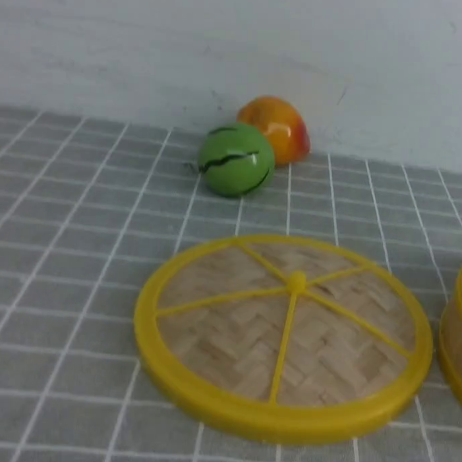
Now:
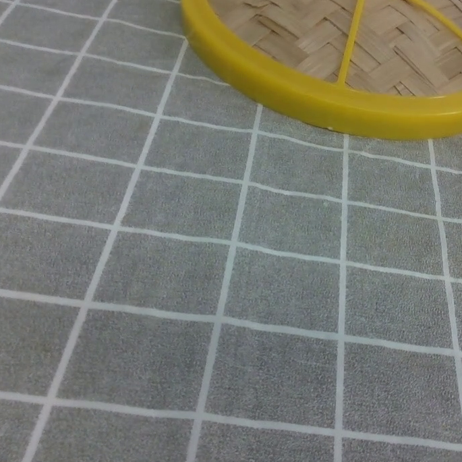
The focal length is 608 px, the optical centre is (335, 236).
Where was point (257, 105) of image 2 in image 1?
[199, 425]
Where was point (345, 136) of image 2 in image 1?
[278, 447]
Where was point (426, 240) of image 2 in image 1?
out of view
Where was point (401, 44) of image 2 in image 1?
[325, 354]
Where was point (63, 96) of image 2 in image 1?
[26, 443]
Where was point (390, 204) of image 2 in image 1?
out of view
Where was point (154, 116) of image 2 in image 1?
[106, 453]
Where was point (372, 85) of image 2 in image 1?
[300, 398]
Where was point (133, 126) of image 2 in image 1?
out of view
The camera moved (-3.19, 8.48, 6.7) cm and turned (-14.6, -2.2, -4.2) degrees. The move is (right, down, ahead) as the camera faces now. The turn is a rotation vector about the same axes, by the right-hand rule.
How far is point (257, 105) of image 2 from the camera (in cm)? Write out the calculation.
In image 1: (199, 425)
Lens distortion: small
Without the rotation = (199, 425) rotated by (14.6, 2.2, 4.2) degrees = (221, 255)
Parallax in y = 255 - 105 = 150 px
Pixels from centre = 255 - 236 = 19 px
Depth = (focal length * move down - pixels from centre * move ahead) / parallax = (608 * 8.48 - 19 * 6.7) / 150 = (5155.84 - 127.3) / 150 = 5028.54 / 150 = 33.5 cm
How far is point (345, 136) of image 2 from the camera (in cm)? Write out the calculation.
In image 1: (278, 447)
Lens distortion: small
Without the rotation = (278, 447) rotated by (14.6, 2.2, 4.2) degrees = (295, 280)
Parallax in y = 280 - 136 = 144 px
Pixels from centre = 280 - 236 = 44 px
Depth = (focal length * move down - pixels from centre * move ahead) / parallax = (608 * 8.48 - 44 * 6.7) / 144 = (5155.84 - 294.8) / 144 = 4861.04 / 144 = 33.8 cm
